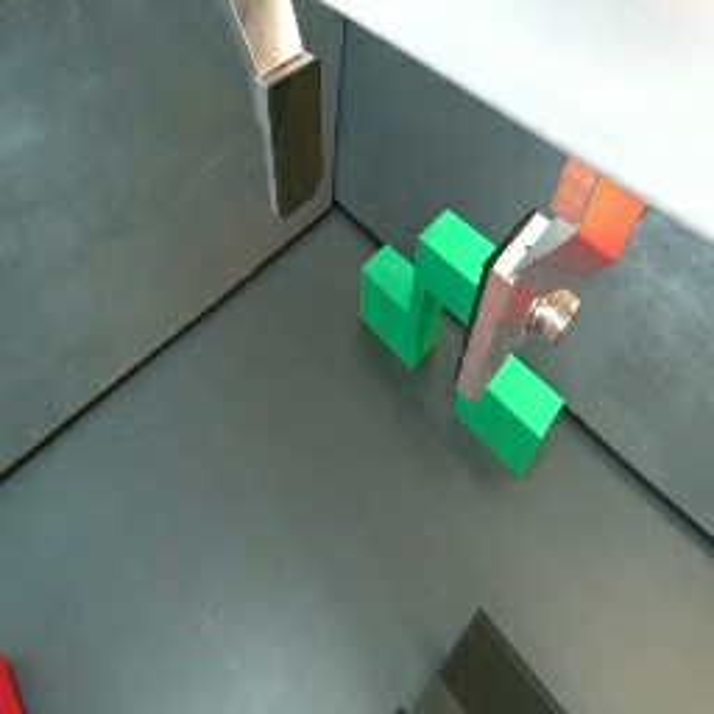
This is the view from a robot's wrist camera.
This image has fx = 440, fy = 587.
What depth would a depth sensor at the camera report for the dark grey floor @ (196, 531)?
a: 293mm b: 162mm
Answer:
a
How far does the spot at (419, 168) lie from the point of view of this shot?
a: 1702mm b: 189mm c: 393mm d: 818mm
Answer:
c
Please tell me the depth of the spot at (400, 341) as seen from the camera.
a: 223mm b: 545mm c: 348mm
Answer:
c
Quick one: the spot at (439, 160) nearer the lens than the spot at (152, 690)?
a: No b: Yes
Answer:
a
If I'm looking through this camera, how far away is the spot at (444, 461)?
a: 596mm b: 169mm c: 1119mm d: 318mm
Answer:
d
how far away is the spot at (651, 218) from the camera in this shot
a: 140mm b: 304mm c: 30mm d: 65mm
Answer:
b
